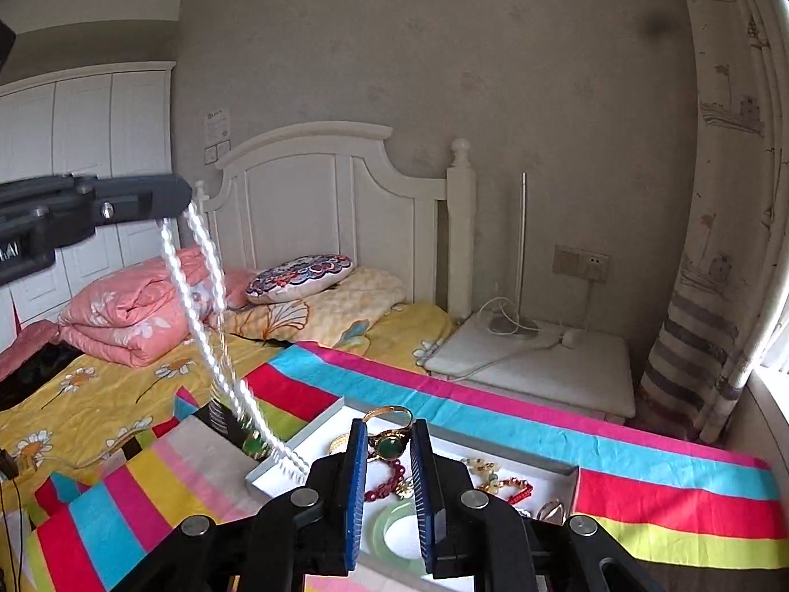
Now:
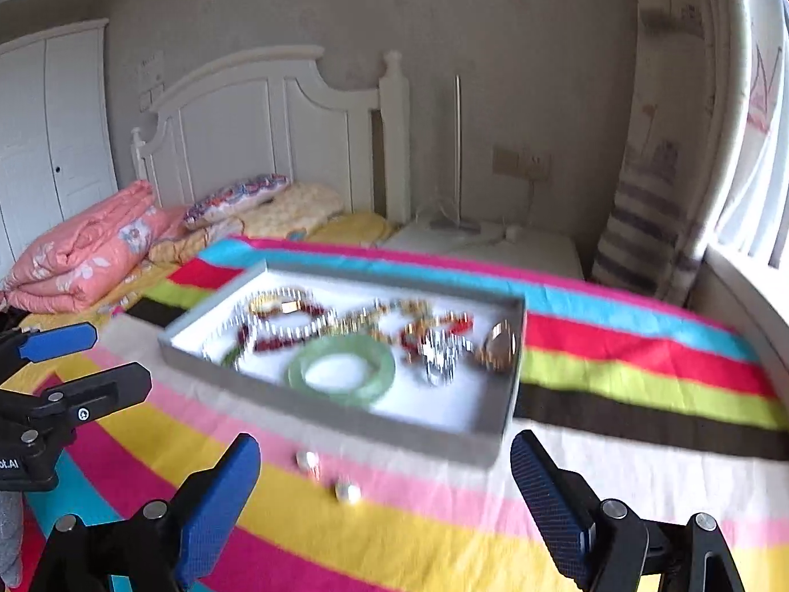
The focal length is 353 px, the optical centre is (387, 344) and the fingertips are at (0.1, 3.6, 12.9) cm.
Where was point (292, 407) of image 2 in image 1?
[375, 567]
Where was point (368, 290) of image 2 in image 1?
[440, 443]
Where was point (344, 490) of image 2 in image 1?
out of view
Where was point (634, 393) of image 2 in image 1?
[657, 551]
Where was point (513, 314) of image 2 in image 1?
[567, 480]
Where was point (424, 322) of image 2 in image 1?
[489, 485]
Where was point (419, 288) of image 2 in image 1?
[486, 446]
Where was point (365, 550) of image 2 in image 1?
out of view
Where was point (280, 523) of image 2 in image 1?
out of view
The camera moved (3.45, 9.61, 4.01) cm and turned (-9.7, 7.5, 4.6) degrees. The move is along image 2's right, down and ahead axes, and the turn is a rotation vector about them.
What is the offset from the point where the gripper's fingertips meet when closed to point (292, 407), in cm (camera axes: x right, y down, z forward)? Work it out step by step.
In image 1: (375, 567)
Lens distortion: too large to triangulate
Depth ≈ 23.0 cm
Right of the camera ≈ -6.4 cm
Down from the camera ≈ 4.2 cm
From the fingertips = (right, down, depth) − fingertips = (-6.4, 4.2, 23.0) − (0.1, 3.6, 12.9) = (-6.5, 0.6, 10.1) cm
Would closing now pinch that exact spot? no
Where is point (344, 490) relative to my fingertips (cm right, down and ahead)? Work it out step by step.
In image 1: out of view, so can't triangulate
Depth ≈ 17.9 cm
Right of the camera ≈ -2.3 cm
Down from the camera ≈ 7.9 cm
From the fingertips = (right, down, depth) − fingertips = (-2.3, 7.9, 17.9) − (0.1, 3.6, 12.9) = (-2.4, 4.3, 5.0) cm
Would closing now pinch that exact spot? no
